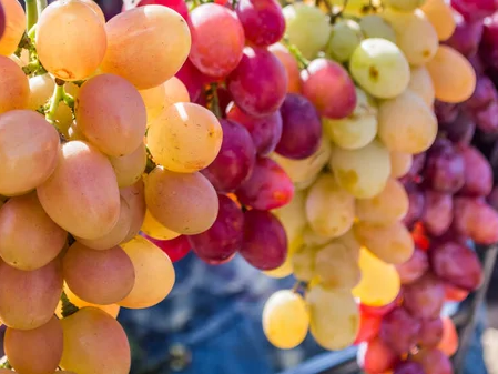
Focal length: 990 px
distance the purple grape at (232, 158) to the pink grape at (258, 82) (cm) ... 2.9
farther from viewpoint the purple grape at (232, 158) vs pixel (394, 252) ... pixel (394, 252)
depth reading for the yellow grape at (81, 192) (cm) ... 27.2
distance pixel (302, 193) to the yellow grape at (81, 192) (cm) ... 19.0
